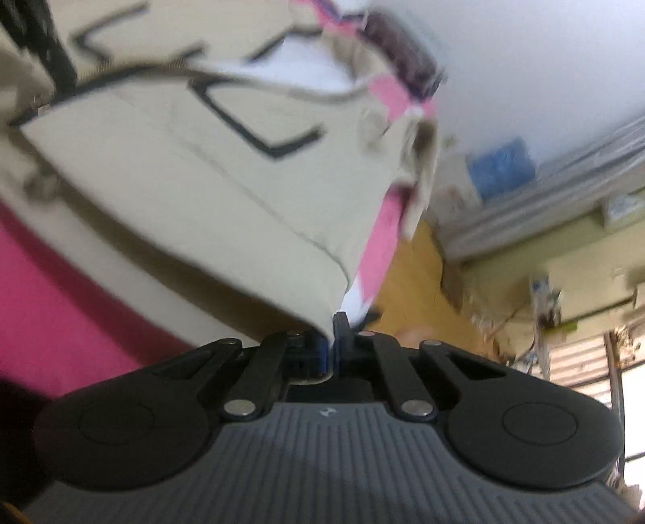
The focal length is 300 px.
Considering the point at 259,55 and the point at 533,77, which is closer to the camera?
the point at 259,55

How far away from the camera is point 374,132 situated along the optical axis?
0.378m

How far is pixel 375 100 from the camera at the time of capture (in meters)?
0.420

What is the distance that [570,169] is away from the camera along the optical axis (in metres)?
1.187

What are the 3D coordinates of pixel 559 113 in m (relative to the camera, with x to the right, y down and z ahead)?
(1.295, -0.786, 1.170)

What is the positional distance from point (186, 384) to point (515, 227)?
171.0 cm

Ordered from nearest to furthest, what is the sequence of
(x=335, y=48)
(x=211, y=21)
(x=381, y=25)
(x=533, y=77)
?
1. (x=211, y=21)
2. (x=335, y=48)
3. (x=381, y=25)
4. (x=533, y=77)

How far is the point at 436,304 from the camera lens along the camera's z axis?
144.0 centimetres

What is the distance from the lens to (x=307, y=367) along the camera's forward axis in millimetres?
90

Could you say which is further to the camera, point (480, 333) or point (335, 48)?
point (480, 333)

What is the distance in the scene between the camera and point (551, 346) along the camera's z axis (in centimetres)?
128.8

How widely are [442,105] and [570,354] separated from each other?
2187mm

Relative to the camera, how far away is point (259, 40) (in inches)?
12.39

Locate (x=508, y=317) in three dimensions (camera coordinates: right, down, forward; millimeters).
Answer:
(1213, 427, 1734)

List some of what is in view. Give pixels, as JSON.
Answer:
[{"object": "sheet", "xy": [60, 290]}, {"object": "jacket", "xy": [201, 181]}]

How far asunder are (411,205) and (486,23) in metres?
1.446

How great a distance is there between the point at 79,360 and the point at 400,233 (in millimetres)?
404

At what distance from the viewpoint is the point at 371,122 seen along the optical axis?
0.383 meters
